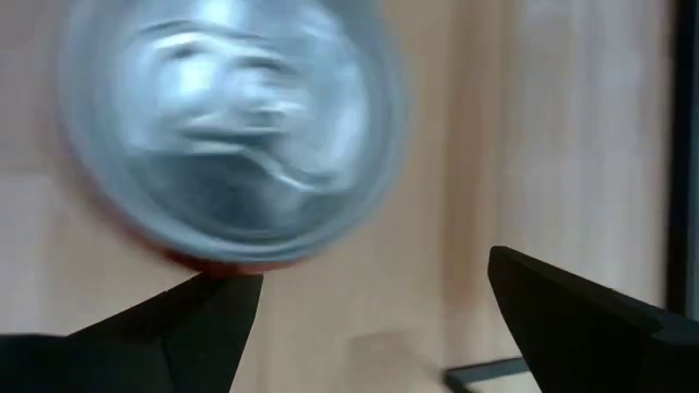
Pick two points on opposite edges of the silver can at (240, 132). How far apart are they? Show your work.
Actual size: about 16.7 cm
Edge pixels: (66, 132), (405, 132)
Size in the image = 405 - 66 = 339 px
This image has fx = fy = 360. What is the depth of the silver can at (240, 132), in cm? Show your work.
Distance from the camera = focal length * actual size / size in the image = 360 * 16.7 / 339 = 17.7 cm
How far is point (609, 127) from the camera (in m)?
0.298
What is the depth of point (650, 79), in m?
0.322
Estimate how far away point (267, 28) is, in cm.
17.6
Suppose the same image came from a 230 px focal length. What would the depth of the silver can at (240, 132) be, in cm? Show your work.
Distance from the camera = focal length * actual size / size in the image = 230 * 16.7 / 339 = 11.3 cm
